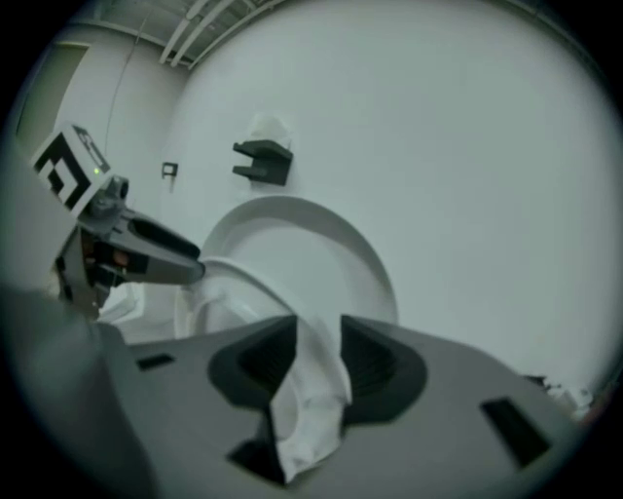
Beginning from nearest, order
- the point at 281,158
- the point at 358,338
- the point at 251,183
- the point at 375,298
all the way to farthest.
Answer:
the point at 358,338 → the point at 375,298 → the point at 281,158 → the point at 251,183

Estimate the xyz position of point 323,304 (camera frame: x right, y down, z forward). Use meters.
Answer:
(0.011, 0.079, 0.185)

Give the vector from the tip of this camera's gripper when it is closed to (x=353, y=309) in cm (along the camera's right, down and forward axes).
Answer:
(5.5, 2.7, 6.3)

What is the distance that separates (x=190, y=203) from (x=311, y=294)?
34.65 inches

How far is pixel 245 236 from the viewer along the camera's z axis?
0.226 metres

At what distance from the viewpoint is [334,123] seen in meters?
0.315

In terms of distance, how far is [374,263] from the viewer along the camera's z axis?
0.151m

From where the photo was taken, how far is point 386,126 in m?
0.265

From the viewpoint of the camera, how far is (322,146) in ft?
1.111

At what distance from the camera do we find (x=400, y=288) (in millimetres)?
302

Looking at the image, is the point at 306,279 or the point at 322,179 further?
the point at 322,179

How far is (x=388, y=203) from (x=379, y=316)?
0.788 ft

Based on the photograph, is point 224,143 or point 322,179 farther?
point 224,143

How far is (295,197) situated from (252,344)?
157 mm

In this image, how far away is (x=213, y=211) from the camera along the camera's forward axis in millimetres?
561

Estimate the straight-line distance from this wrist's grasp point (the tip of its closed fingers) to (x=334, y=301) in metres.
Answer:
0.083

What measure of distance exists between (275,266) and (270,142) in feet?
0.970

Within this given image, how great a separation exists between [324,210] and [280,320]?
0.124m

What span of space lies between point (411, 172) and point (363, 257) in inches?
9.73

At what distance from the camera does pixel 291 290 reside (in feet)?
0.664

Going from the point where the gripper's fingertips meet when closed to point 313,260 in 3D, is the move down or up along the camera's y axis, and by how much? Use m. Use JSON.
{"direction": "up", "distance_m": 0.032}

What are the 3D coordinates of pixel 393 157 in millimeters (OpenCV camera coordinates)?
(174, -194, 273)

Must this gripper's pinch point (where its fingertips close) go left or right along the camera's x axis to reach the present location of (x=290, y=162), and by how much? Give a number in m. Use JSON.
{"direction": "left", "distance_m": 0.063}

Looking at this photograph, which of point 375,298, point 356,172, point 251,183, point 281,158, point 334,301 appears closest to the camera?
point 375,298

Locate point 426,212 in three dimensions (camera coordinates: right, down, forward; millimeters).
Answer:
(235, -68, 261)

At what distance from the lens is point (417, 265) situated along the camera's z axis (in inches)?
11.09

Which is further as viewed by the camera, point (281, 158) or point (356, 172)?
point (281, 158)
